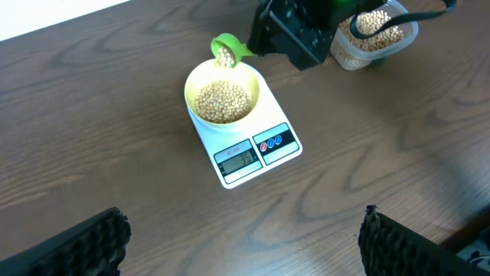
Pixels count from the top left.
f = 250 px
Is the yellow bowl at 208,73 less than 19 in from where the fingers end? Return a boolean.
True

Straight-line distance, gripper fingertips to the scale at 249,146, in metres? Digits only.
0.328

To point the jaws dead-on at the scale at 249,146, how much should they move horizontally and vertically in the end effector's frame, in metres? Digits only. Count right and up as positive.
0.004, -0.126

